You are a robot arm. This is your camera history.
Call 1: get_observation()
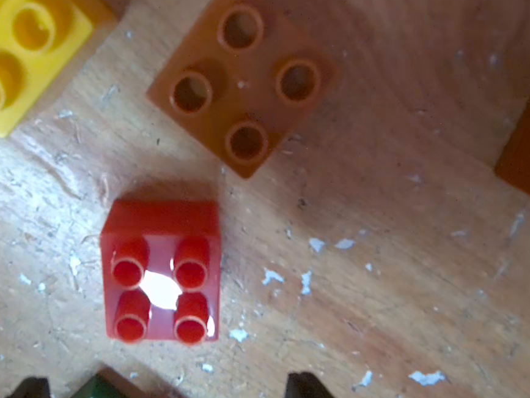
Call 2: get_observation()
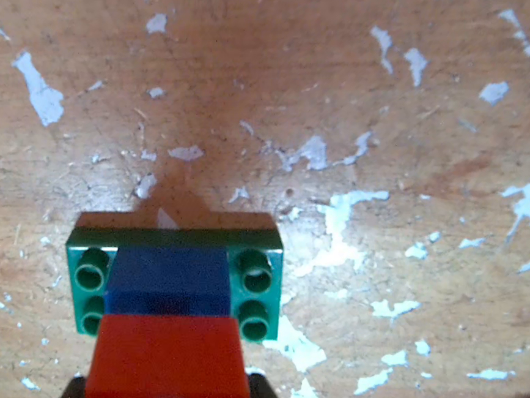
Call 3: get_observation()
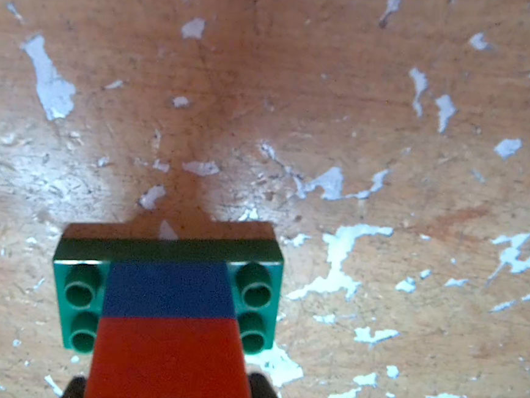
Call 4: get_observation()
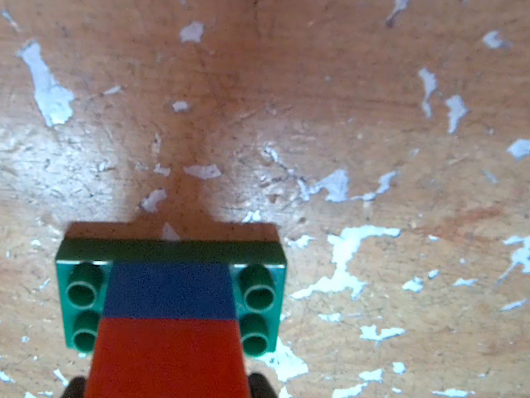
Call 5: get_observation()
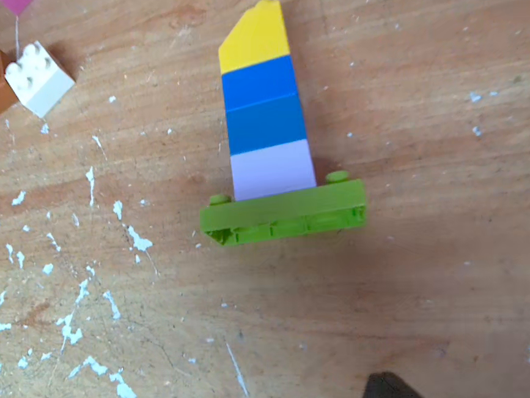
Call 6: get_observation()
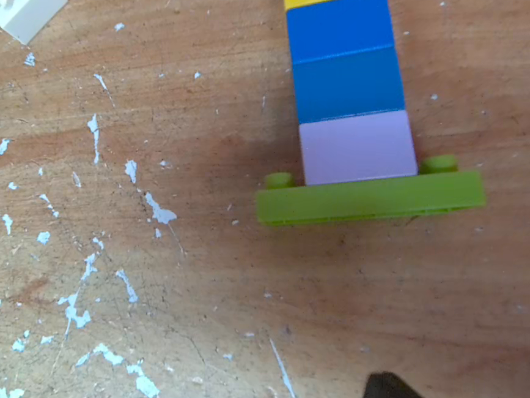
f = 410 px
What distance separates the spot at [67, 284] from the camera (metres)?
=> 0.172
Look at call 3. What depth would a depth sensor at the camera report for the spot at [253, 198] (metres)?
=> 0.118
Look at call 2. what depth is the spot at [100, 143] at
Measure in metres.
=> 0.112
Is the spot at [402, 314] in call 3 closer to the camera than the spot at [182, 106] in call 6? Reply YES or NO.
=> YES
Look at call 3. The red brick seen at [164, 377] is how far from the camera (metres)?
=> 0.076
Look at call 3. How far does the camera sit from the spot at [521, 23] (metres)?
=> 0.111
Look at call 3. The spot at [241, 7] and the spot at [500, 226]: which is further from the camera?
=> spot at [500, 226]
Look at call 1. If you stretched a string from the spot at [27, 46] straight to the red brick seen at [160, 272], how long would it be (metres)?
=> 0.062
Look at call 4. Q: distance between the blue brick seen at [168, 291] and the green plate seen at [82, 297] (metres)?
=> 0.027
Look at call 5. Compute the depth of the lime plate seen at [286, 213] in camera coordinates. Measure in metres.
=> 0.167
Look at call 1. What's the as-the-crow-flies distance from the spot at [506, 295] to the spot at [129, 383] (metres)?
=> 0.125
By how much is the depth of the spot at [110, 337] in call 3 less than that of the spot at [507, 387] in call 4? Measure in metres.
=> 0.093
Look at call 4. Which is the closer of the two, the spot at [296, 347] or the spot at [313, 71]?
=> spot at [313, 71]
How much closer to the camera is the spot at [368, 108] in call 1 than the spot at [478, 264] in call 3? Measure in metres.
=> 0.025
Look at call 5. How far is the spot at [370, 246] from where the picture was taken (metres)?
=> 0.190
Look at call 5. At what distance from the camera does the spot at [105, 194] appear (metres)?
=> 0.219
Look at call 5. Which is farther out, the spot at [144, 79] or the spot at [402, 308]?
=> spot at [144, 79]
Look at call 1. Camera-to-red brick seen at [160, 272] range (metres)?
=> 0.107
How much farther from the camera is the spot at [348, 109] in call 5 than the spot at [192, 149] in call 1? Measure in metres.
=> 0.091
